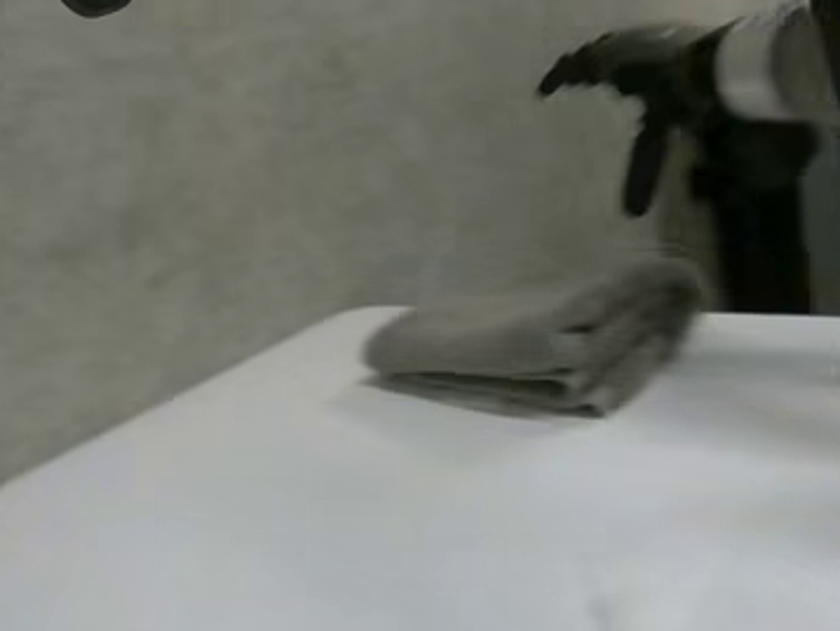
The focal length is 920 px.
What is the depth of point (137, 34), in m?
0.818
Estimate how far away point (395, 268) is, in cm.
111.3
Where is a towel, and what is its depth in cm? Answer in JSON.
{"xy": [573, 348], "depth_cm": 61.6}
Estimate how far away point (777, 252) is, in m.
1.903
